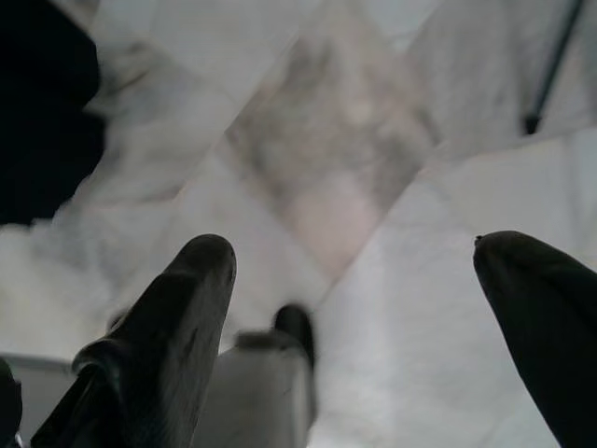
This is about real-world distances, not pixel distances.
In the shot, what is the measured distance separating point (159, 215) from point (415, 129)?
0.473m

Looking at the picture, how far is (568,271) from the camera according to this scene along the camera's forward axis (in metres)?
0.074

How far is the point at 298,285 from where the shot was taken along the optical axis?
64.1 centimetres

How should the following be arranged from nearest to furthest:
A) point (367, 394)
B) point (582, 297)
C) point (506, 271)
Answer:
1. point (582, 297)
2. point (506, 271)
3. point (367, 394)

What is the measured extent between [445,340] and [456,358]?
0.114ft

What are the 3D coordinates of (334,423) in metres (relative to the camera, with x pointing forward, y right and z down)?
(0.626, 0.060, 0.341)

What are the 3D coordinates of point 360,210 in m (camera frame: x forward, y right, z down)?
(0.638, 0.105, -0.015)

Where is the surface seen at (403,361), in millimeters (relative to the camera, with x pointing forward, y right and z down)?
(620, 174, 235)

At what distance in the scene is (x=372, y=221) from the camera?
63.5 cm

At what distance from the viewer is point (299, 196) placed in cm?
64.9

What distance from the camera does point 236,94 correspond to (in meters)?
0.675

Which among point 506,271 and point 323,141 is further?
point 323,141

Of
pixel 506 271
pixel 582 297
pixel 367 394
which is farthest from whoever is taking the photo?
pixel 367 394

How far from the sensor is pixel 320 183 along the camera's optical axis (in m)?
0.647

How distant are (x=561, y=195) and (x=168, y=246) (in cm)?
66.9

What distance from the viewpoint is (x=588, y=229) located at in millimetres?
605

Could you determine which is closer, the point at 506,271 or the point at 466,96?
the point at 506,271

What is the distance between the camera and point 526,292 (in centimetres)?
8.0

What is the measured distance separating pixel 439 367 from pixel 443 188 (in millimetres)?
295

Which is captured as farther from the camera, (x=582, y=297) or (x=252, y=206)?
(x=252, y=206)

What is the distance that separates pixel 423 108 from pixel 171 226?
0.484m

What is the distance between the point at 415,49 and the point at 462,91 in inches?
4.24

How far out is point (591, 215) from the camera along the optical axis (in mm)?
606
